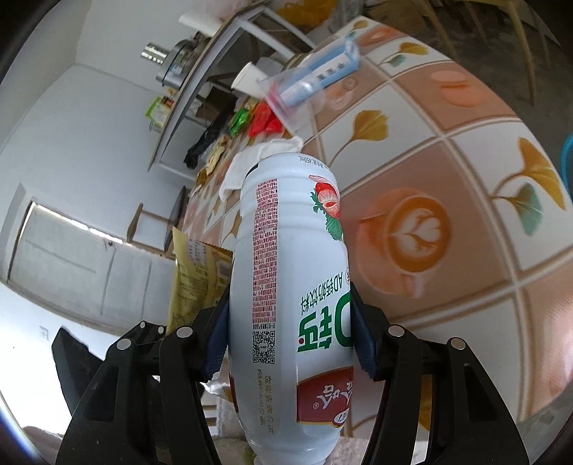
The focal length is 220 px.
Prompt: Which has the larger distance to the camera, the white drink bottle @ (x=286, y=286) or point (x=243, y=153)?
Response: point (x=243, y=153)

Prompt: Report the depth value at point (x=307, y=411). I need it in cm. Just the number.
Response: 7.0

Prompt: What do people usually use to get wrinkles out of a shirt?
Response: A clothes iron

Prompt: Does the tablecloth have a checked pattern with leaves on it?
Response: Yes, it has checked squares with leaf shapes printed on them.

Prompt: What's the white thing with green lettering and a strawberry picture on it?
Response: A drink bottle

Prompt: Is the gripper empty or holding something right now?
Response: It's holding something between its two black fingers.

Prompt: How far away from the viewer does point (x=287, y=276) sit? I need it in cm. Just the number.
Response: 9.1

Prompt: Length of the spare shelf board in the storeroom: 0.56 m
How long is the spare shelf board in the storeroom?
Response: The spare shelf board is 0.56 m long.

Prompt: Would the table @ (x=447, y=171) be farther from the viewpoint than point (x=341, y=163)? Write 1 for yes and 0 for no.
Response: 0

